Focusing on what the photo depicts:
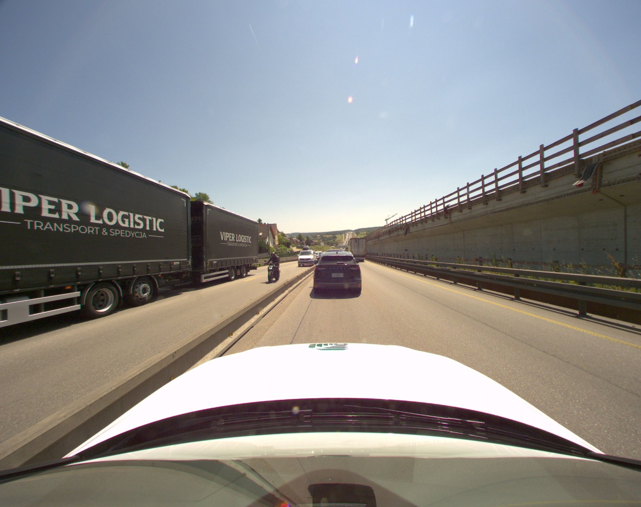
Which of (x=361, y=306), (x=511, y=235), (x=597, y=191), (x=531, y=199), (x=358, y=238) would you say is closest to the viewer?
(x=361, y=306)

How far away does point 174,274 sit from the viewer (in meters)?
10.1

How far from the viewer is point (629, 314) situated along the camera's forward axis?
5.40 metres

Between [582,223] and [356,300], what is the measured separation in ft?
32.3

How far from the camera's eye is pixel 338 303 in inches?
291

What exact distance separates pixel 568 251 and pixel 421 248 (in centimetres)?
1733

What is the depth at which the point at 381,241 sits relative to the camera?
47.7 metres

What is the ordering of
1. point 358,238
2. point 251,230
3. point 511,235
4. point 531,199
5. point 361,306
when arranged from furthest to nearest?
point 358,238, point 251,230, point 511,235, point 531,199, point 361,306

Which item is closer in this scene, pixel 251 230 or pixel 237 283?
pixel 237 283

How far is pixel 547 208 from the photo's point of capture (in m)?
10.5

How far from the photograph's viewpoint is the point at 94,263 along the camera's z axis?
5925 millimetres

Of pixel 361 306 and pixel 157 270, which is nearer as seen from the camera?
pixel 361 306

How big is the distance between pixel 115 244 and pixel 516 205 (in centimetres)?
1602

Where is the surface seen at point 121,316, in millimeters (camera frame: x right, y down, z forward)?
(-5339, 1650, 6281)

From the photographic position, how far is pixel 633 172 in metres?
7.13

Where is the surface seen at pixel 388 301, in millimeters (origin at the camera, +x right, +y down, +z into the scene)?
(1974, 1509, 7469)

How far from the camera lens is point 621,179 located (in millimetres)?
7429

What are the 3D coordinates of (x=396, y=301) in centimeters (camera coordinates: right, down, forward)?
(221, 151, 742)

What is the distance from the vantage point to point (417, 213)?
24.8 m

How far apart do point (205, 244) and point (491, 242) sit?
1667 cm

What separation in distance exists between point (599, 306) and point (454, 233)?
14.5 meters

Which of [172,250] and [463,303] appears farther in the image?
[172,250]

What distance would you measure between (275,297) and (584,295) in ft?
25.1
